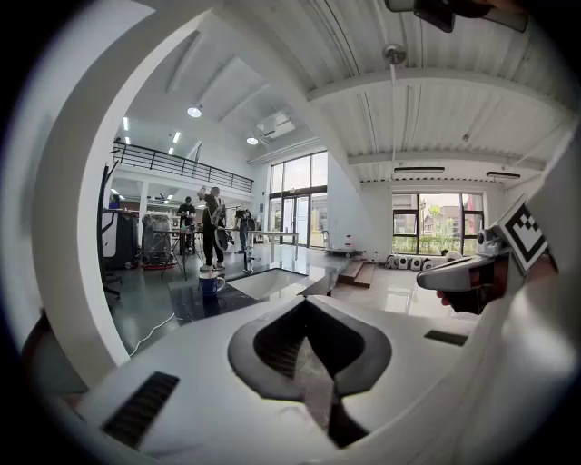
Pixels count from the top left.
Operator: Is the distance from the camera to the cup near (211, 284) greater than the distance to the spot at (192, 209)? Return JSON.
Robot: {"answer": false}
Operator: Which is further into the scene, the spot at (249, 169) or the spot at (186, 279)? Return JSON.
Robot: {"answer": "spot at (249, 169)"}
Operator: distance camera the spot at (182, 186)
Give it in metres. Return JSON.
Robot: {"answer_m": 3.56}
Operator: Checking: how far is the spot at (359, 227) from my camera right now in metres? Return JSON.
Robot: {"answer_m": 4.03}
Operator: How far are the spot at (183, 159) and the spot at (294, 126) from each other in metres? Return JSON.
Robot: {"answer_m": 4.02}
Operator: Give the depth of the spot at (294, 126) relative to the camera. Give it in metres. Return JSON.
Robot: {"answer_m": 4.24}
